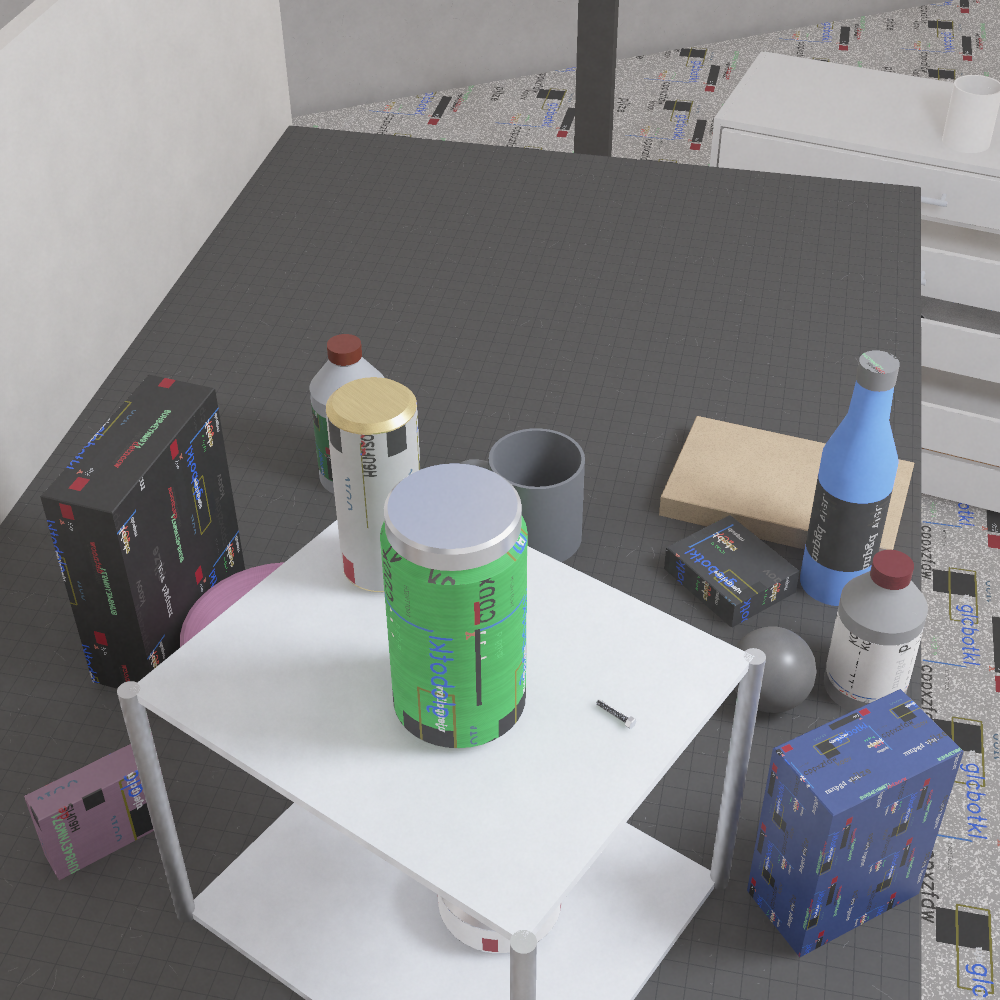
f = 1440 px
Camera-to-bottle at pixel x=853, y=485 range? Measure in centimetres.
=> 113.7
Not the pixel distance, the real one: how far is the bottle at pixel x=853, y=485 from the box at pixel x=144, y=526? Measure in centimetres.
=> 54.6
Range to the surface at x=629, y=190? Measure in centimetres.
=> 176.7
